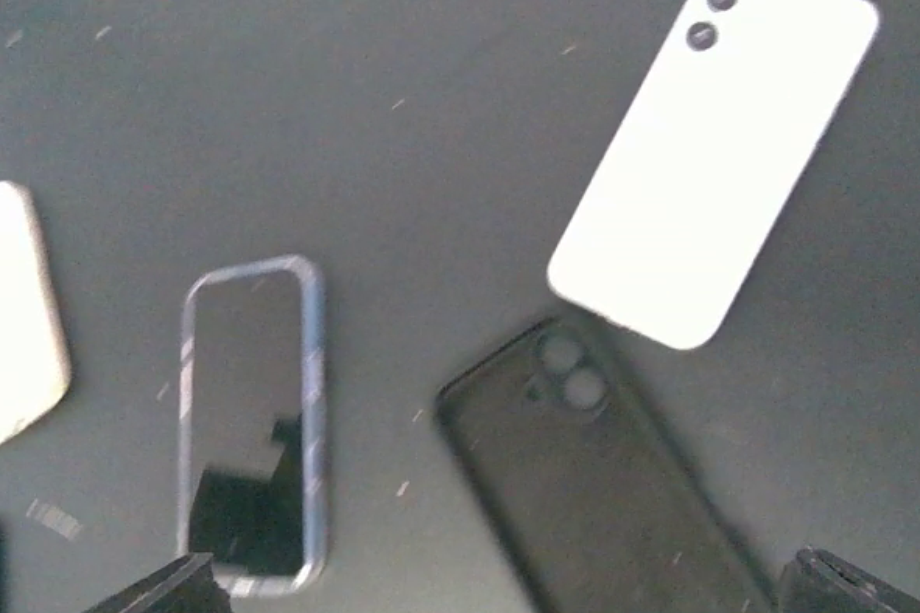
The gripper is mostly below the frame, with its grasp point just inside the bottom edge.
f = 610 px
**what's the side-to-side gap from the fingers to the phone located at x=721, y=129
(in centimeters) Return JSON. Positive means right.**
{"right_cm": 8.5}

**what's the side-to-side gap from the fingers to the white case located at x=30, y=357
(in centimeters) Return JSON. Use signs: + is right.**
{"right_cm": -26.5}

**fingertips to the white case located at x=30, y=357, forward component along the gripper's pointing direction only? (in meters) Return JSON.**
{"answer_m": 0.235}

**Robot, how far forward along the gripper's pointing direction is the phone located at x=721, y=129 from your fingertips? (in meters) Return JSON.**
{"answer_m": 0.182}

